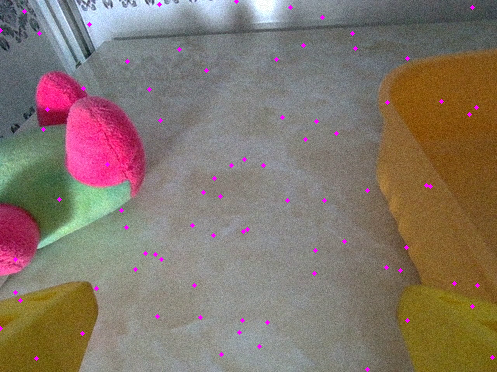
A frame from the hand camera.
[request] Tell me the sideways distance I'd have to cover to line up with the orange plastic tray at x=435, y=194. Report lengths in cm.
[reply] 7.3 to the right
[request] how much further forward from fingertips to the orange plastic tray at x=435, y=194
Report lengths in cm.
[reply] 3.5
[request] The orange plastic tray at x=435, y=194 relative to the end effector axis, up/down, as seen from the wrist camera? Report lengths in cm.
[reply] 1.8 up
